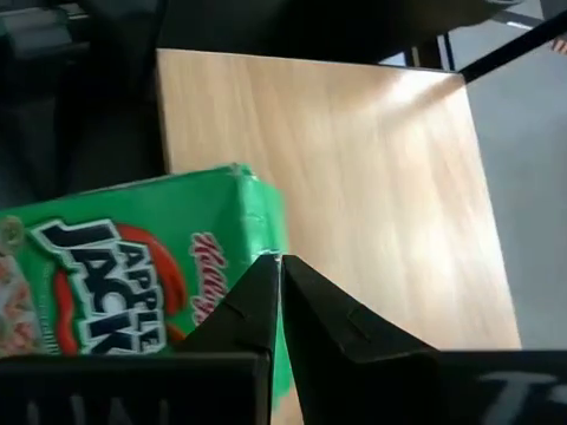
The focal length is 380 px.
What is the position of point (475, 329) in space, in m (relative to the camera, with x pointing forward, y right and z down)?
(0.227, 0.108, 0.067)

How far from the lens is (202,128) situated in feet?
0.563

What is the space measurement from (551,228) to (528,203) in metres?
0.172

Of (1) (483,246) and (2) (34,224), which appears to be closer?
(2) (34,224)

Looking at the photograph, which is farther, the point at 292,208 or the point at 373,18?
the point at 373,18

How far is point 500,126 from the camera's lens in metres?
1.752

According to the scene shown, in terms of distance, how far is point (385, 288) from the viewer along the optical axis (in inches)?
8.03

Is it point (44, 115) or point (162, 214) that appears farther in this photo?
point (44, 115)

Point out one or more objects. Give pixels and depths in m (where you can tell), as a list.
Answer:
- green carton (110, 283)
- pale wood shelf (347, 177): 0.204 m

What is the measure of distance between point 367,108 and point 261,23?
0.304ft

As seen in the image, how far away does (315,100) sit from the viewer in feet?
0.665

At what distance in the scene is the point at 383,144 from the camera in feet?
0.716

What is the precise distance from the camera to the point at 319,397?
0.230 feet

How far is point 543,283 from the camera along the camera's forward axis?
1.727 metres

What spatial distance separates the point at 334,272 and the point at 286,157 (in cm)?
6.1

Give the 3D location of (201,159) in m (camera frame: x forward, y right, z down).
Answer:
(0.169, -0.037, -0.023)

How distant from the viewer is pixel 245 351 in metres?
0.059

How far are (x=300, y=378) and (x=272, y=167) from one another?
0.387 feet
